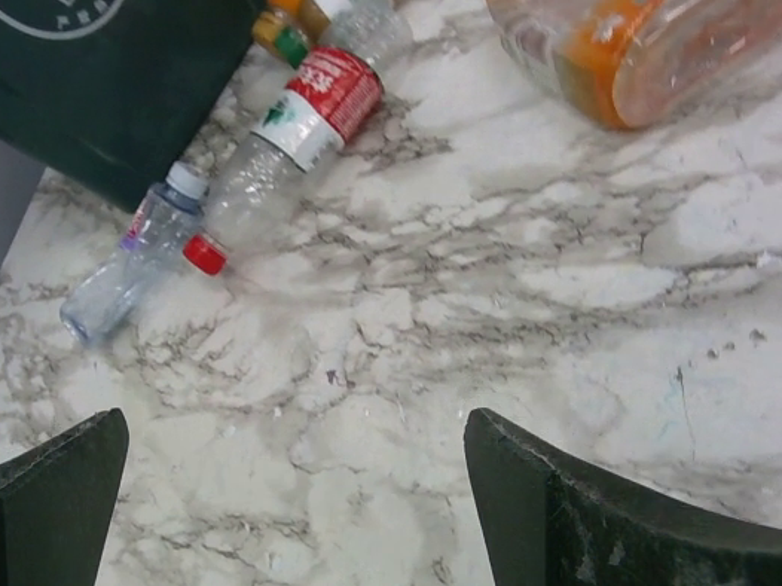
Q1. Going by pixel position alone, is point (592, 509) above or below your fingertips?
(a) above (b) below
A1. b

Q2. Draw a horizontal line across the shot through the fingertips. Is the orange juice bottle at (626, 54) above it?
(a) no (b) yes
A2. b

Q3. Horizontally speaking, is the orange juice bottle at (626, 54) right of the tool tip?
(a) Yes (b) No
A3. a

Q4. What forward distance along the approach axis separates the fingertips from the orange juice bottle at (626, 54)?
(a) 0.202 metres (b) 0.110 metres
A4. a

